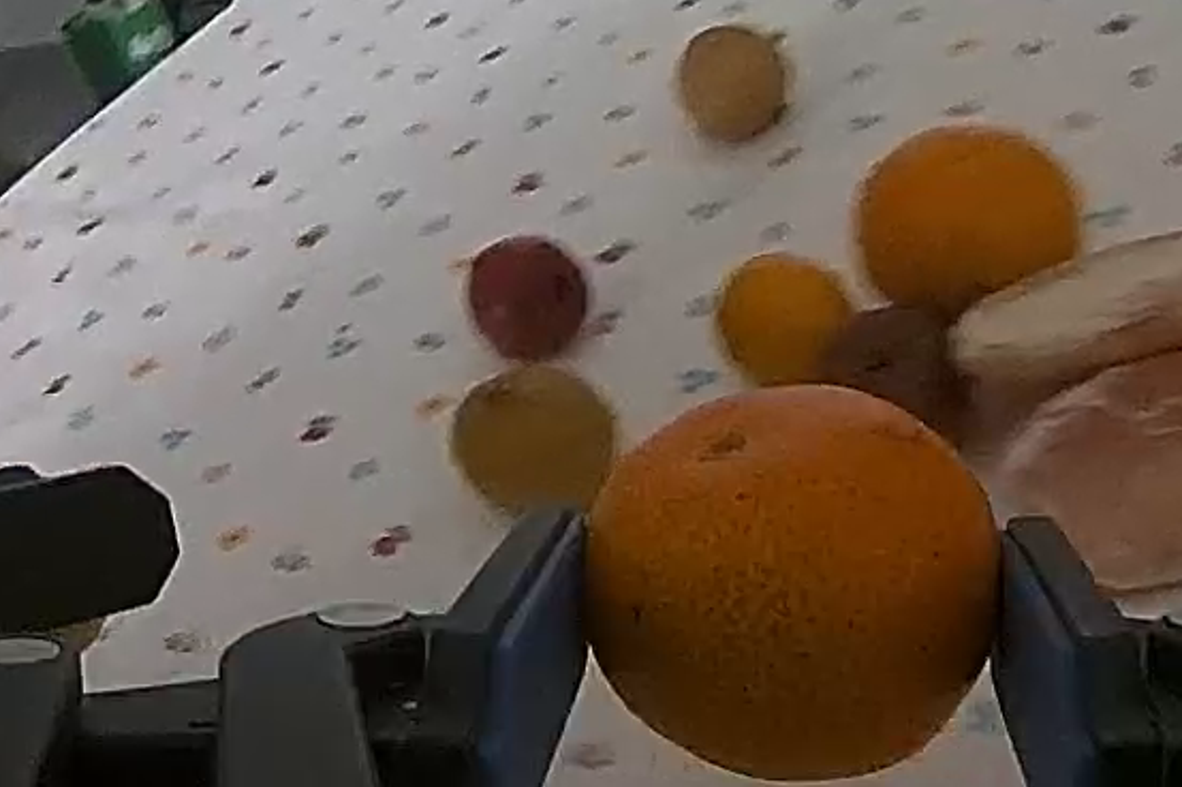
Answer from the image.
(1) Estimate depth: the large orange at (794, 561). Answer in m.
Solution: 0.116
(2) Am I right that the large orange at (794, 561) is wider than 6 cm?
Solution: No.
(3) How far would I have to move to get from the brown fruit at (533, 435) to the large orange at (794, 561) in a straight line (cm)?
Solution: 14.7
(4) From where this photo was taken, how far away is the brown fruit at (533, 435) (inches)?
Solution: 10.1
